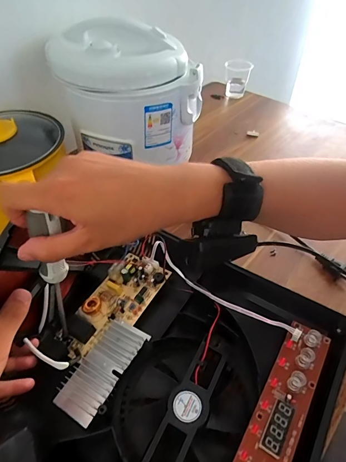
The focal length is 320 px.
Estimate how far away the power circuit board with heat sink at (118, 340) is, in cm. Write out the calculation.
Endpoints: (157, 263), (56, 406)
Real size ≈ 19.7 cm
Size in the image = √((157 - 56)² + (406 - 263)²) = 175 px
Distance from the camera = focal length × real size / size in the image = 320 × 19.7 / 175 = 36.0 cm
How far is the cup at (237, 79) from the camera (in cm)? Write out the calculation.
Endpoints: (238, 59), (238, 98)
Real size ≈ 10.3 cm
Size in the image = 98 - 59 = 39 px
Distance from the camera = focal length × real size / size in the image = 320 × 10.3 / 39 = 84.5 cm
